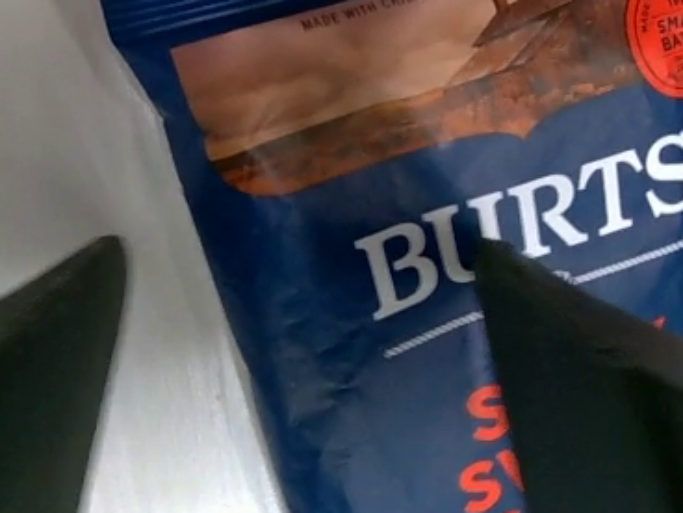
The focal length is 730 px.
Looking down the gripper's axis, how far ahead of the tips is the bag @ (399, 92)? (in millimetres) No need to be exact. Around 20mm.
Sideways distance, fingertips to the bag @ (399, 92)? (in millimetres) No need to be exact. Right 18mm.
